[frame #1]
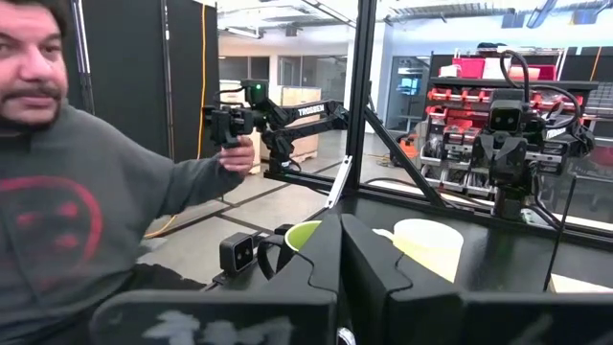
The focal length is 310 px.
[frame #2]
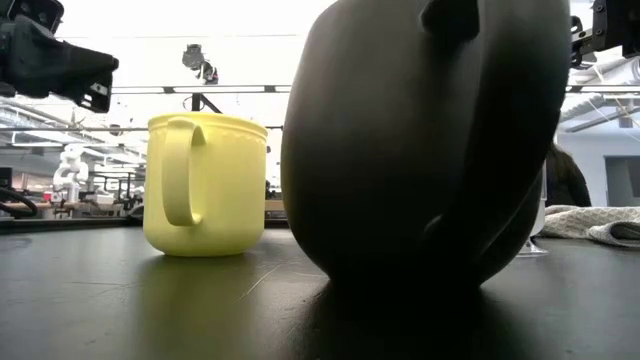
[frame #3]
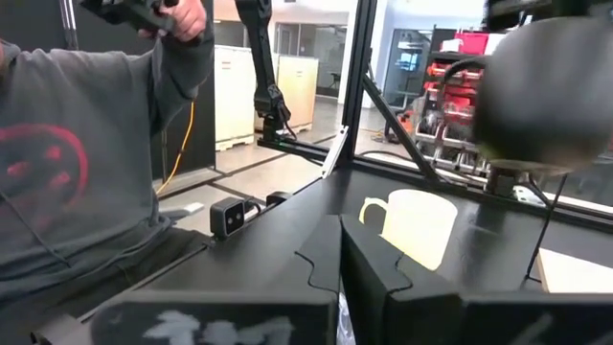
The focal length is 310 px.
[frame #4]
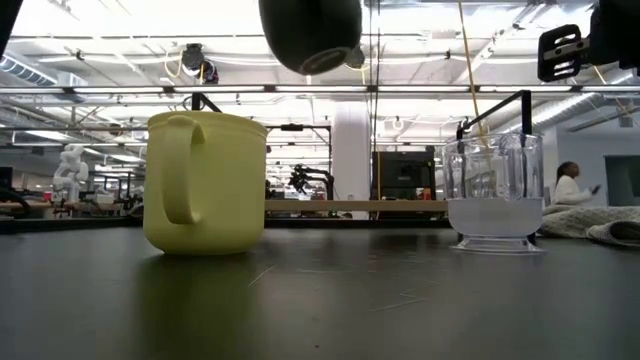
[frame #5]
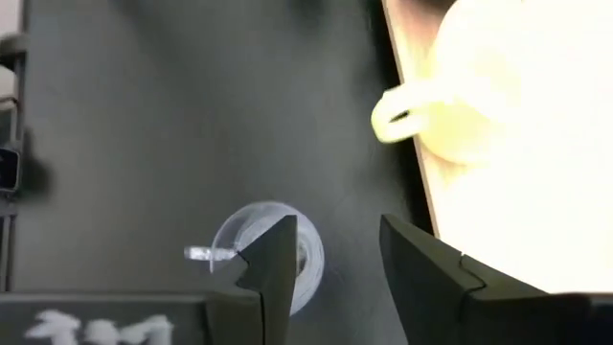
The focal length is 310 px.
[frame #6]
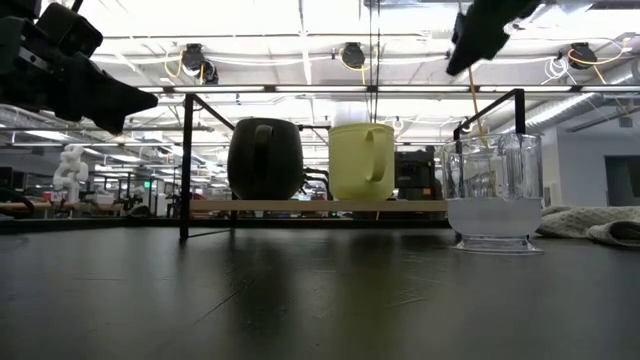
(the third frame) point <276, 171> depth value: 2.86 m
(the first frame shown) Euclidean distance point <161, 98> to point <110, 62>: 0.37 m
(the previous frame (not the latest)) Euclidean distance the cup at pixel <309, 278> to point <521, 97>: 0.20 m
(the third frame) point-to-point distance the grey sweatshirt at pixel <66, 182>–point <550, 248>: 0.73 m
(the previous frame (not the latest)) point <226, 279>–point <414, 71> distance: 0.24 m
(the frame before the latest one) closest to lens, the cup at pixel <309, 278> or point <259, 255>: point <259, 255>
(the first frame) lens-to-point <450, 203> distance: 0.70 m
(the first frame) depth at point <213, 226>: 2.27 m
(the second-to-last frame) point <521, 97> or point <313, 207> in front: point <521, 97>
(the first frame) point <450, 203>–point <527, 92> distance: 0.28 m
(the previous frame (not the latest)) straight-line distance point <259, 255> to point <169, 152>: 0.26 m
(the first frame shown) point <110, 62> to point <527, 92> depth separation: 1.31 m
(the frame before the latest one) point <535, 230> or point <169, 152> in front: point <535, 230>
